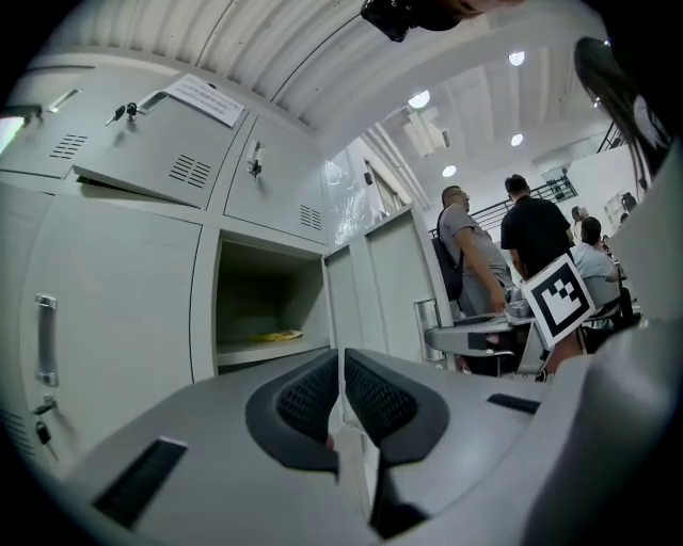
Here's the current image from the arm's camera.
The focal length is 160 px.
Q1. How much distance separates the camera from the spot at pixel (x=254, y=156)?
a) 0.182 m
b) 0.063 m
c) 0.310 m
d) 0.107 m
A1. c)

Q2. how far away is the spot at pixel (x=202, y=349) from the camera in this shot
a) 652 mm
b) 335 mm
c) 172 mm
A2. c)

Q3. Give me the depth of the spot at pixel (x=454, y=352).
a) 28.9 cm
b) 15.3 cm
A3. b)

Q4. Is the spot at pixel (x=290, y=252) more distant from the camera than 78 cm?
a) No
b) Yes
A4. a)

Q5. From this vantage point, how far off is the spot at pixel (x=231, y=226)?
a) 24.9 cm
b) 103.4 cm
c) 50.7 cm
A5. a)

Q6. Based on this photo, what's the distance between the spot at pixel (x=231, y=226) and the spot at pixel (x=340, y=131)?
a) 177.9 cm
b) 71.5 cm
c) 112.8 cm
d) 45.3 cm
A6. a)

